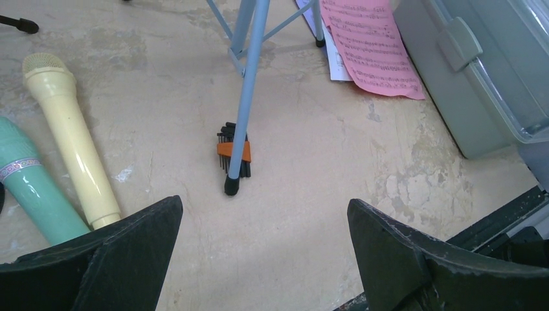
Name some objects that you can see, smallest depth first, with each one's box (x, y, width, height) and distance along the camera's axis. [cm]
1. teal microphone: [0, 117, 90, 128]; 27.5 cm
2. cream microphone: [23, 53, 97, 176]; 31.5 cm
3. blue metal stand: [207, 0, 118, 196]; 31.9 cm
4. gray plastic case: [394, 0, 155, 158]; 50.0 cm
5. white paper sheet: [296, 0, 56, 82]; 53.5 cm
6. pink sheet music: [320, 0, 105, 100]; 62.8 cm

